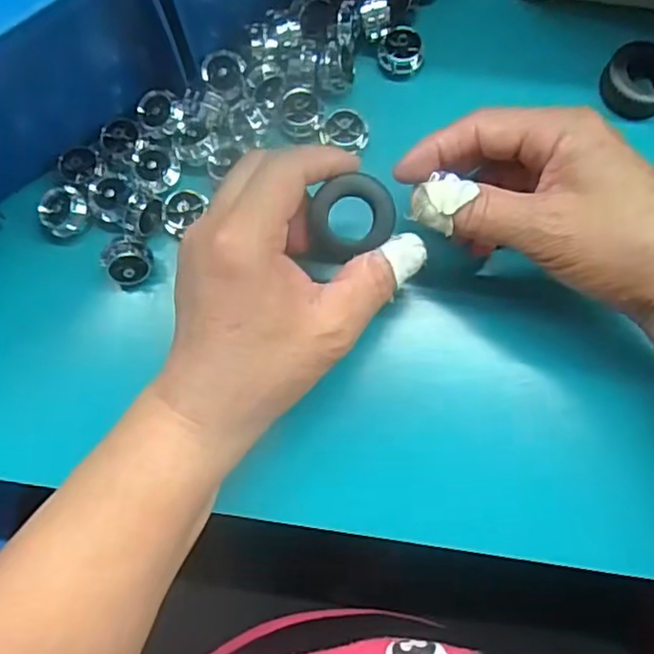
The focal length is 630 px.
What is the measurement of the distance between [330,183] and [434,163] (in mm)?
50

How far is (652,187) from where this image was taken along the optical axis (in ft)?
0.800

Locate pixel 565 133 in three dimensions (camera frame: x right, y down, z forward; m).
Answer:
(0.098, -0.079, 0.259)

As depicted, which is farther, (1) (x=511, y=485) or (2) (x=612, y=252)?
(1) (x=511, y=485)

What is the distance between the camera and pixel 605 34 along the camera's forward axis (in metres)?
0.359

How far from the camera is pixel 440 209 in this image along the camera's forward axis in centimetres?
26.7

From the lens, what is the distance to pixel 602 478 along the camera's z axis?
12.24 inches

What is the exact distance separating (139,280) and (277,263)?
0.329ft

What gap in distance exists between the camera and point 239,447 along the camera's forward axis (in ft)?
0.845

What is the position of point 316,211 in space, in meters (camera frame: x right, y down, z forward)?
(-0.004, -0.051, 0.276)

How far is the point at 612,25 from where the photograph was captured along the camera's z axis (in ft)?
1.181

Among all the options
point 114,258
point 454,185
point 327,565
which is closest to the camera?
point 454,185

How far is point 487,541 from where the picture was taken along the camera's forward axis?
0.325 meters

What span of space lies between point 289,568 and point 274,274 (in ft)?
1.685

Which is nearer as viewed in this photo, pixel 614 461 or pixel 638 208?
pixel 638 208

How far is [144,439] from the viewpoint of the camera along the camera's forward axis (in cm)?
25.4

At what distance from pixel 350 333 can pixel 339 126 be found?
0.131m

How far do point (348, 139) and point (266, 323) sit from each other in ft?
0.448

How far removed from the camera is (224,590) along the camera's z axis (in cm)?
66.1

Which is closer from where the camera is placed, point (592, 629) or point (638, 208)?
point (638, 208)

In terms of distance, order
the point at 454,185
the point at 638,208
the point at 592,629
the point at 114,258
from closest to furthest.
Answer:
the point at 638,208 < the point at 454,185 < the point at 114,258 < the point at 592,629

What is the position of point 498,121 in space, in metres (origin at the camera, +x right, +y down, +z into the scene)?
(0.074, -0.089, 0.273)
